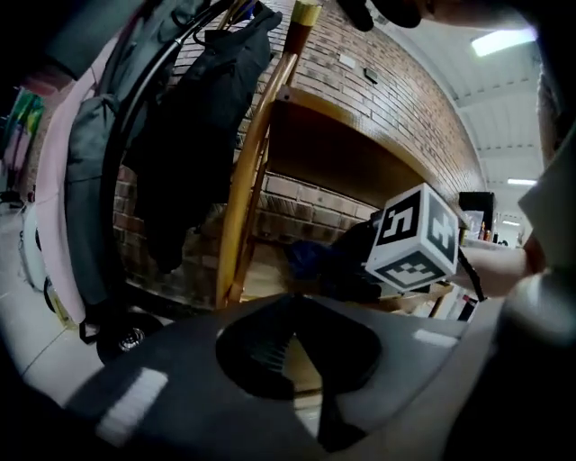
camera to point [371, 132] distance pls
I'd estimate 0.118 meters.

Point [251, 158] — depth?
Estimated at 0.122 meters.

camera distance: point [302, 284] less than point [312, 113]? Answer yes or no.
No.

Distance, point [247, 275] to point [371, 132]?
Just about 0.248 meters.

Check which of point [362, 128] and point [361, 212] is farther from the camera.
Point [361, 212] is deeper.

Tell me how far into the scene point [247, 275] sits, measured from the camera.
Somewhere near 0.196 meters.

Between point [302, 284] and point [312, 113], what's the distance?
Around 0.244 meters, point to point.

